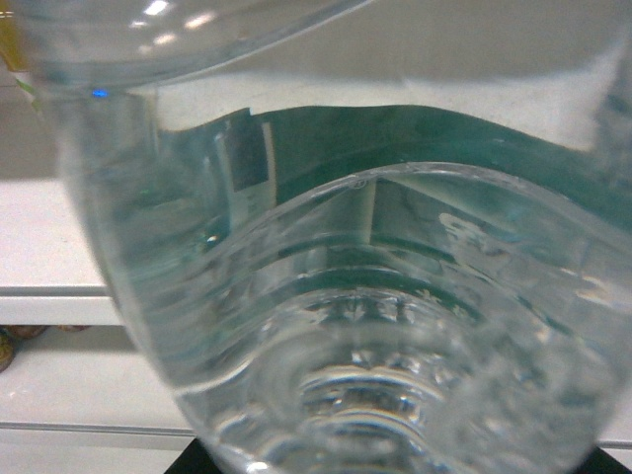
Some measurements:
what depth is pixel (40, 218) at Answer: About 34.7 centimetres.
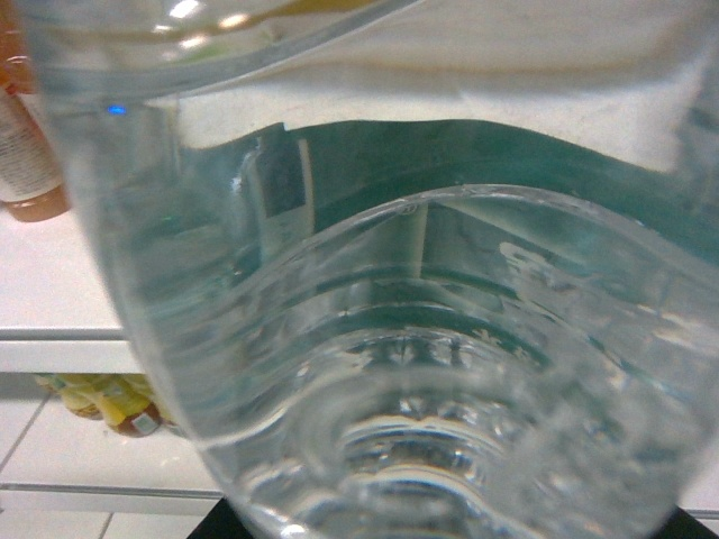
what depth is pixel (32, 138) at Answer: About 35.7 centimetres.
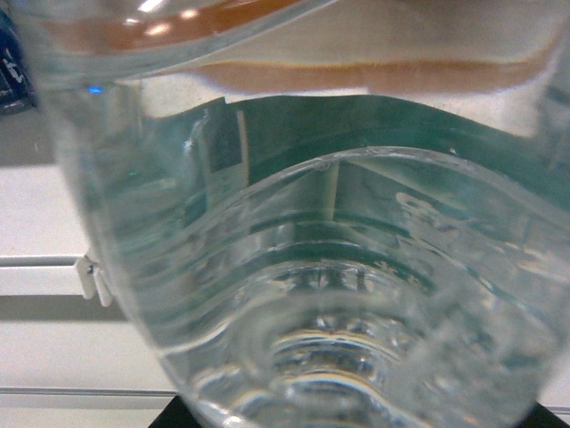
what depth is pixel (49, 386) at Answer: About 51.2 centimetres.
